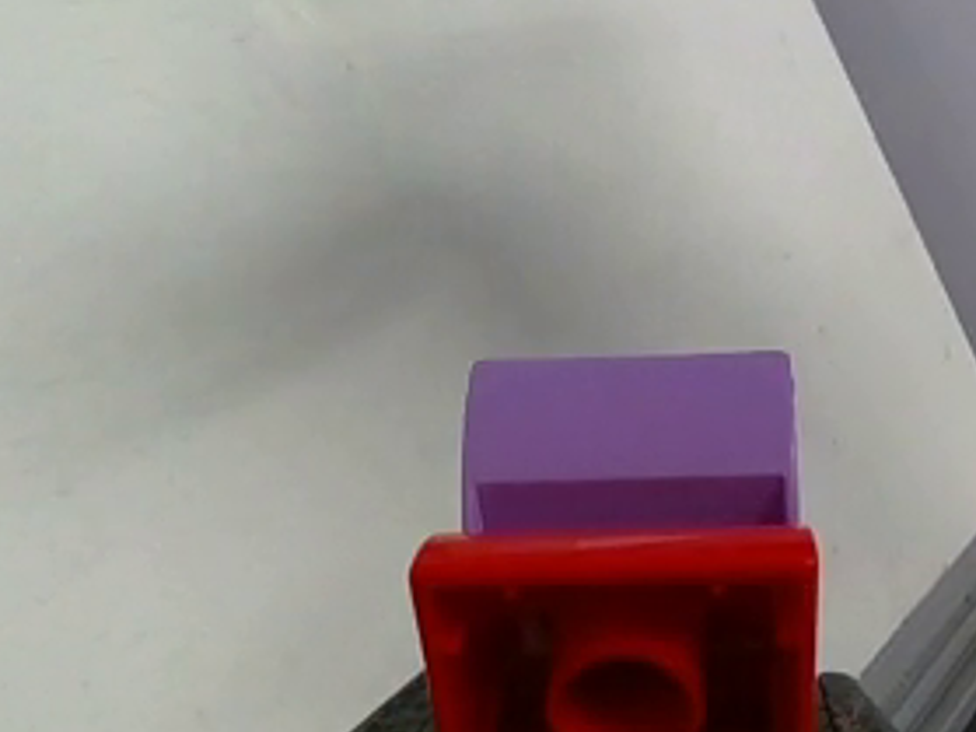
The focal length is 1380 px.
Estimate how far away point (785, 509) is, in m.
0.128
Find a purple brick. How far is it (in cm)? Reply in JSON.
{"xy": [662, 439], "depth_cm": 13.0}
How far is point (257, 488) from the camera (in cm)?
36.7
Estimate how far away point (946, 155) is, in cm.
76.9
